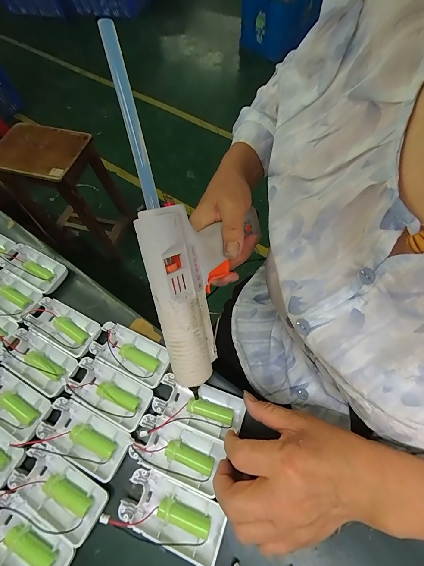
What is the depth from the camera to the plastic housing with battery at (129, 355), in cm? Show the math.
Edges: (101, 328), (169, 366)
Physical size parallel to the image plane ≈ 9.2 cm
Size in pixels = √((169 - 101)² + (366 - 328)²) = 78 px
Focal length ≈ 260 px
Distance = focal length · physical size / size in pixels = 260 · 9.2 / 78 = 30.7 cm
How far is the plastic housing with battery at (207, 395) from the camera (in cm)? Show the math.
Edges: (154, 398), (239, 430)
Physical size parallel to the image plane ≈ 9.8 cm
Size in pixels = √((239 - 154)² + (430 - 398)²) = 91 px
Distance = focal length · physical size / size in pixels = 260 · 9.8 / 91 = 28.0 cm
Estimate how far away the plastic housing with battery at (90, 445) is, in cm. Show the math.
Edges: (41, 422), (117, 470)
Physical size parallel to the image plane ≈ 9.3 cm
Size in pixels = √((117 - 41)² + (470 - 422)²) = 90 px
Distance = focal length · physical size / size in pixels = 260 · 9.3 / 90 = 26.9 cm
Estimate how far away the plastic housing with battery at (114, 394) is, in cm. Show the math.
Edges: (79, 363), (149, 406)
Physical size parallel to the image plane ≈ 9.2 cm
Size in pixels = √((149 - 79)² + (406 - 363)²) = 82 px
Distance = focal length · physical size / size in pixels = 260 · 9.2 / 82 = 29.2 cm
